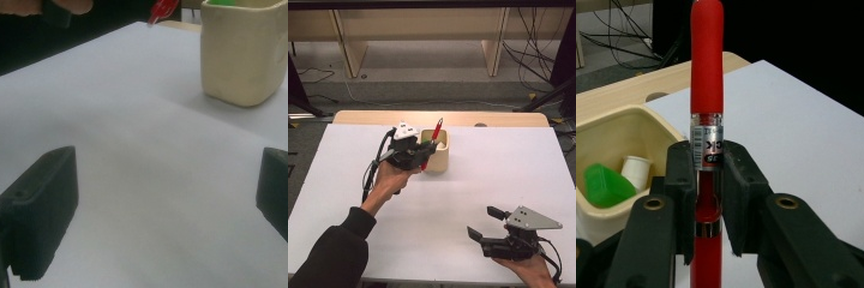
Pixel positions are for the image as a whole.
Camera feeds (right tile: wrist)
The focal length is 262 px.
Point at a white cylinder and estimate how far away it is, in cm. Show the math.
Position in the image: (636, 172)
Edges: (622, 171), (647, 176)
Span in the image = sqrt((647 - 622)^2 + (176 - 171)^2) = 25 px
Physical span: about 2.1 cm
Depth = focal length * physical span / span in the image = 262 * 2.1 / 25 = 22.0 cm
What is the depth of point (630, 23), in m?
2.278
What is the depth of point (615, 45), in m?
2.011
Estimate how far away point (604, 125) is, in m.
0.202
